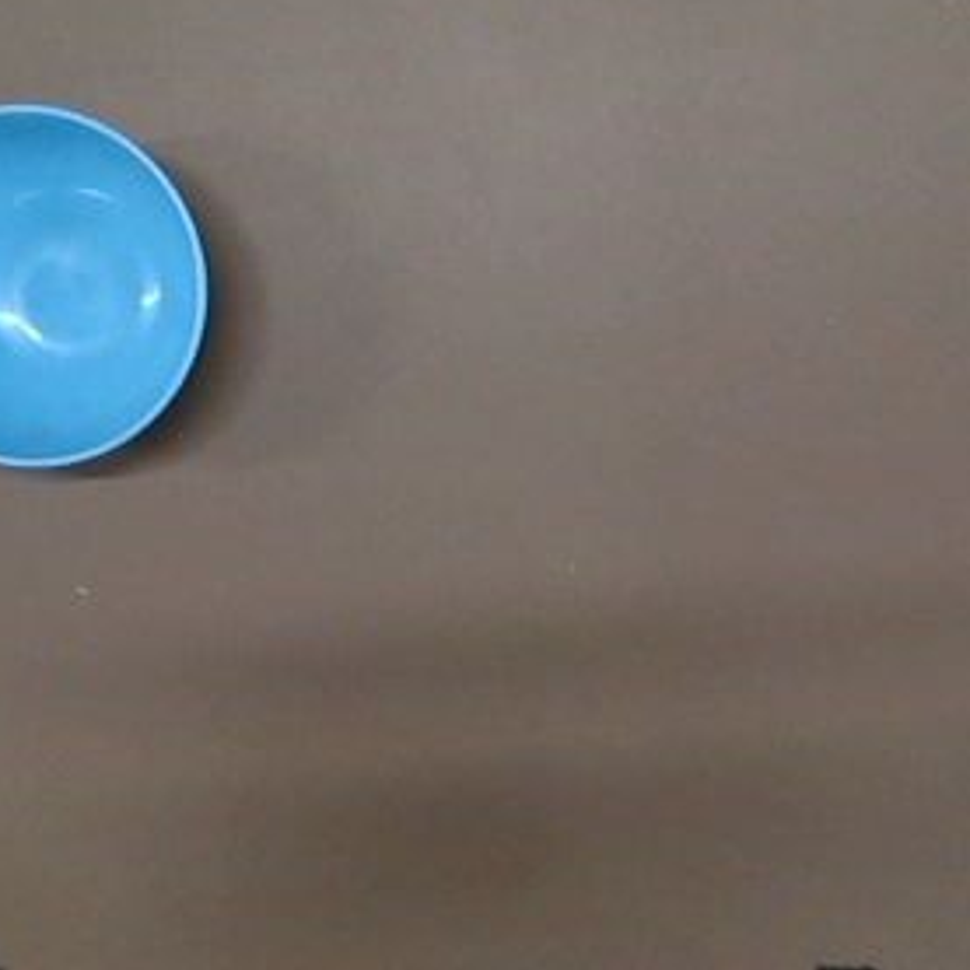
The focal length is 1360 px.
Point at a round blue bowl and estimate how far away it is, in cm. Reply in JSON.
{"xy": [26, 257], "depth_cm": 53.9}
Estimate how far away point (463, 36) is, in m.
0.539
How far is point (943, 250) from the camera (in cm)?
54.5
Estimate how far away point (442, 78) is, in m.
0.541
